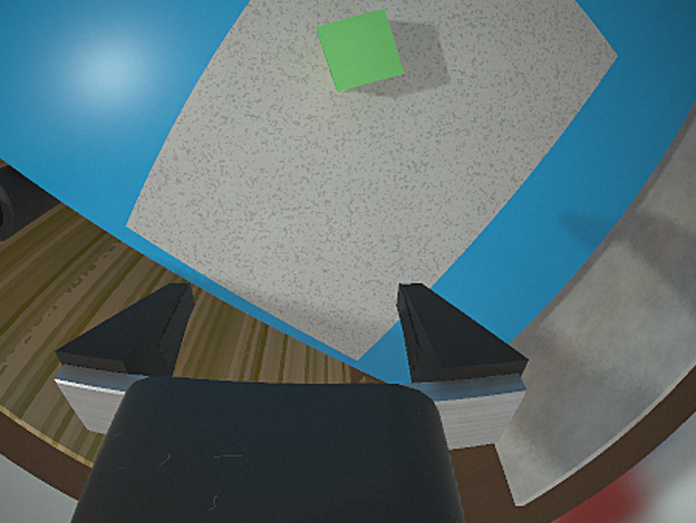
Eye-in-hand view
What's the as-the-crow-flies distance from the cube at (359, 50) to the point at (475, 127)? Round it. Spell it out. -> fourteen centimetres
closest to cam between the point at (475, 127) and the cube at (359, 50)? -> the cube at (359, 50)
Please report the distance between the lens and the point at (614, 36). Round it. Spell it out. -> twenty-eight centimetres
Work out how far the point at (432, 274) is from the camera's viewpoint. Round it. Spell it out. -> forty centimetres
